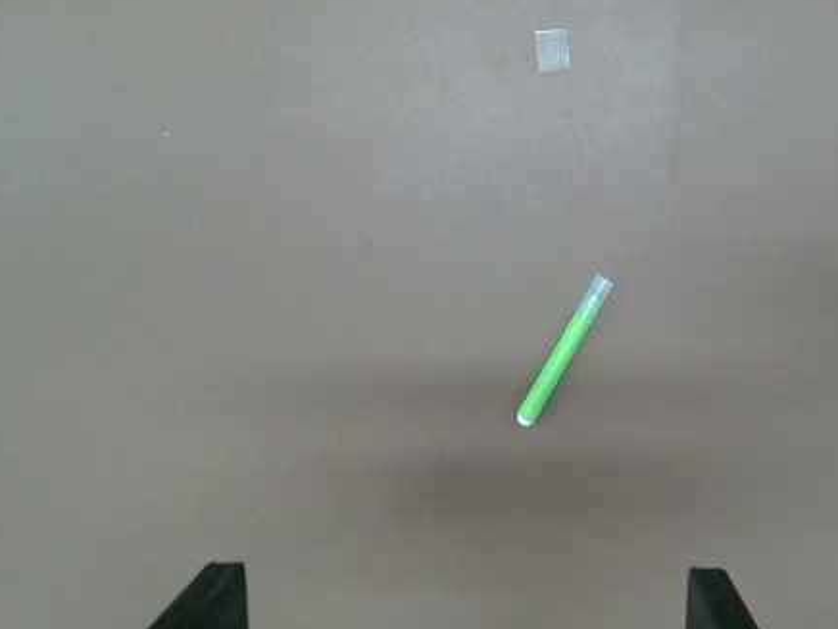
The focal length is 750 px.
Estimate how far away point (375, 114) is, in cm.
56.6
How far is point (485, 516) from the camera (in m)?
0.609
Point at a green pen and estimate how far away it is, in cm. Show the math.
Position in the image: (573, 335)
Opposite edges: (522, 423), (605, 280)
Apparent size = √((605 − 522)² + (423 − 280)²) = 165 px
Actual size ≈ 13.0 cm
Depth = focal length × actual size / apparent size = 750 × 13.0 / 165 = 59.1 cm
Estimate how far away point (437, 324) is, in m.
0.588
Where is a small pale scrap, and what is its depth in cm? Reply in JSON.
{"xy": [552, 41], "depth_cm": 55.7}
